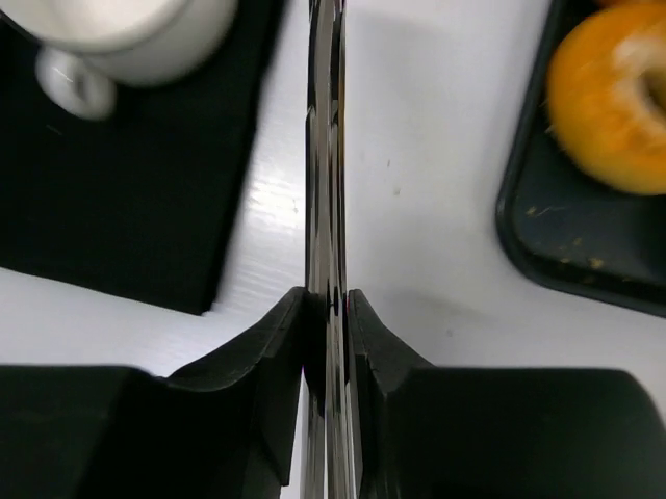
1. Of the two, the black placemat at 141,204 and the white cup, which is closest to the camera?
The white cup
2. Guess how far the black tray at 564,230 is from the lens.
About 22 cm
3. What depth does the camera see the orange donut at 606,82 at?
About 18 cm
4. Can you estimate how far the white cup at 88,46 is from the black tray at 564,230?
About 25 cm
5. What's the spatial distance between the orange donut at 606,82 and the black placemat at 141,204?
About 23 cm
